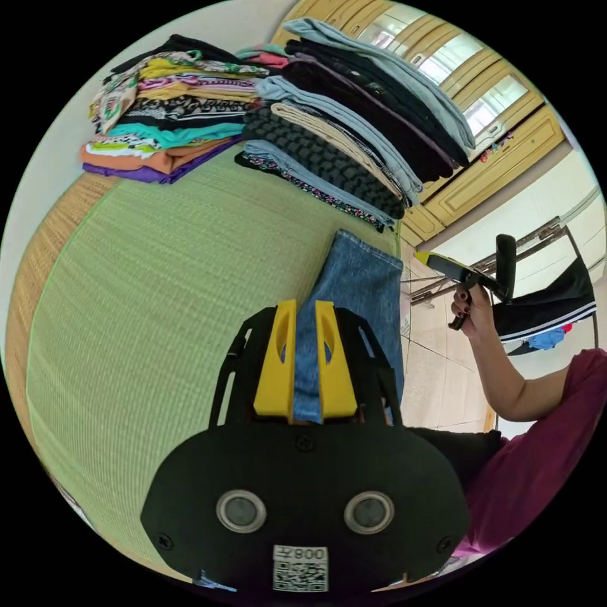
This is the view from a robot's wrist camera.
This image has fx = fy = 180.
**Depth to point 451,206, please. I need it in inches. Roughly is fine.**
47in.

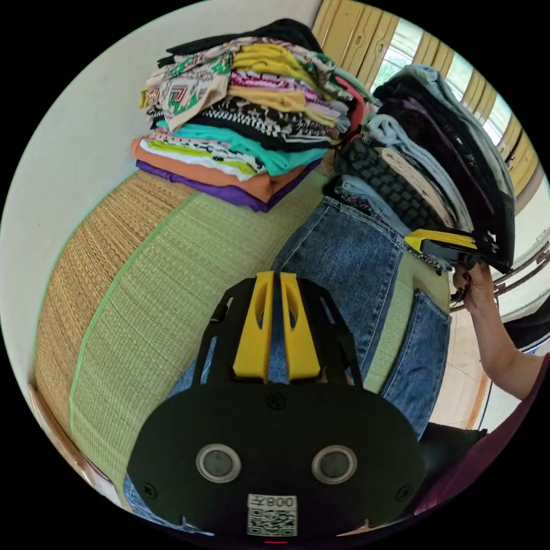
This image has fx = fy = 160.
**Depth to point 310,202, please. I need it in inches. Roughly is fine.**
16in.

